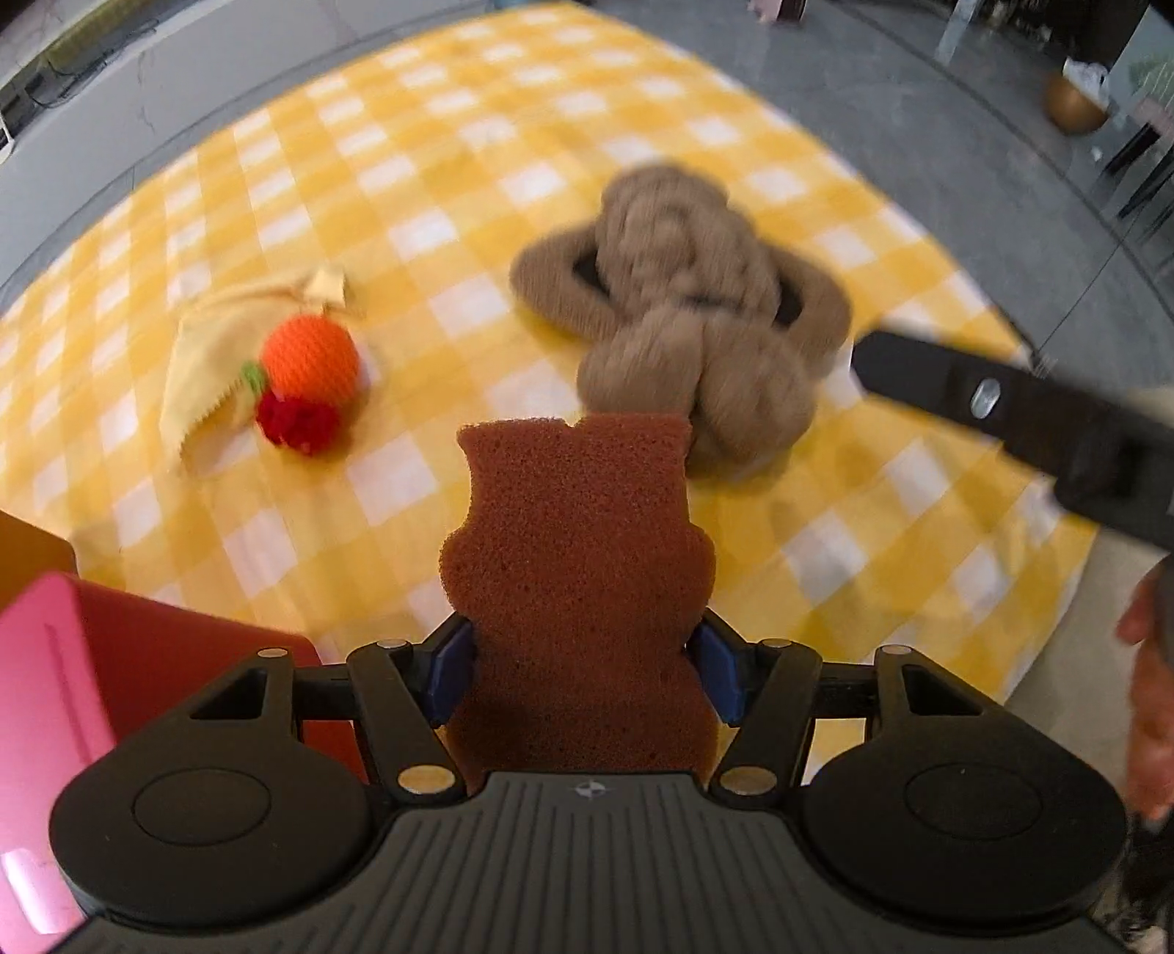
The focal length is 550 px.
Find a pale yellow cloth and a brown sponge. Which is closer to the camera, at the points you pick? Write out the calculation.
Pale yellow cloth: pixel (221, 332), depth ≈ 18.7 cm
Brown sponge: pixel (580, 568), depth ≈ 12.0 cm
Compare the depths: 12.0 < 18.7
Answer: brown sponge
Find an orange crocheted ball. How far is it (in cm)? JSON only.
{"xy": [307, 356], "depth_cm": 16.5}
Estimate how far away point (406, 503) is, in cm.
18.0
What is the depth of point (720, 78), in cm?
27.7
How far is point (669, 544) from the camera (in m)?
0.120
